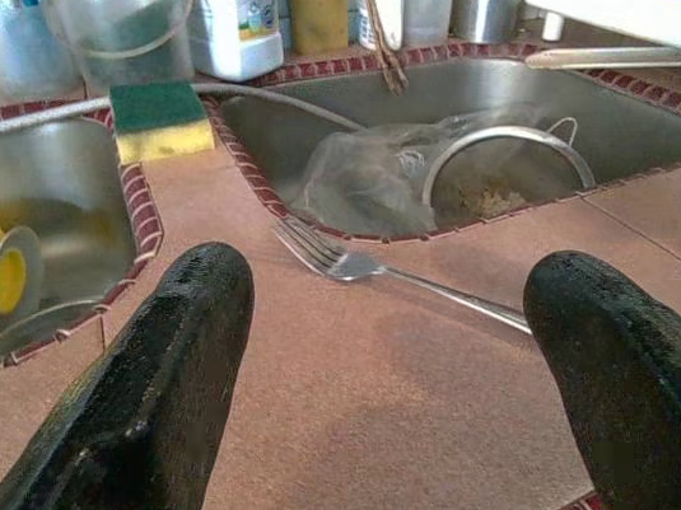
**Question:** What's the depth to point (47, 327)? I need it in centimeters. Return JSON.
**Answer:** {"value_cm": 40.0}

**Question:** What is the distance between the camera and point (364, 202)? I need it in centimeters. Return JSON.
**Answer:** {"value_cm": 50.0}

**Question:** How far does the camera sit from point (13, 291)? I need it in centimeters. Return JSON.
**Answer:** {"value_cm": 43.0}

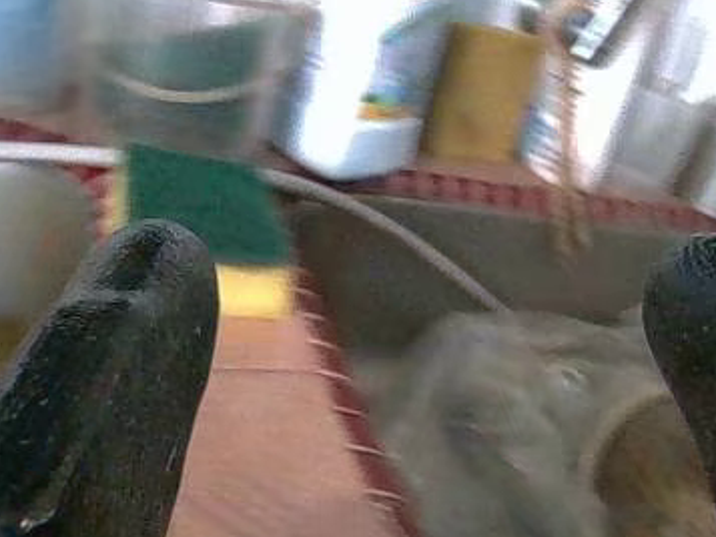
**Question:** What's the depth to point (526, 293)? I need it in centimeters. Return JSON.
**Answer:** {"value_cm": 53.4}

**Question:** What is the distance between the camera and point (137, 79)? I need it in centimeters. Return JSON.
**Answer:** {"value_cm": 37.0}

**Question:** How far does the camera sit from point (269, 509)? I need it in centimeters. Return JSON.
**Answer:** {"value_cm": 23.2}

